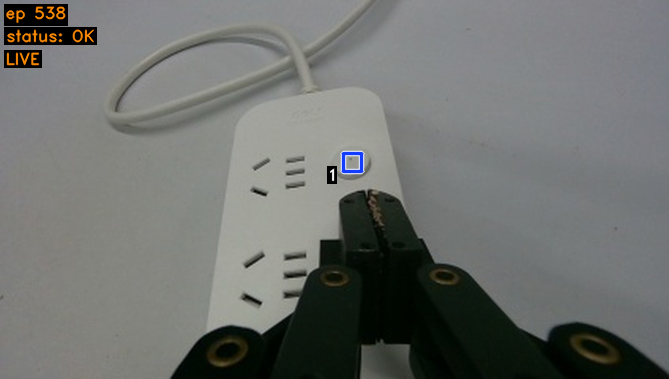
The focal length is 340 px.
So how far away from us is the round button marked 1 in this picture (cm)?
13.0 cm
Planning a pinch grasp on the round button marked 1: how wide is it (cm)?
1.4 cm
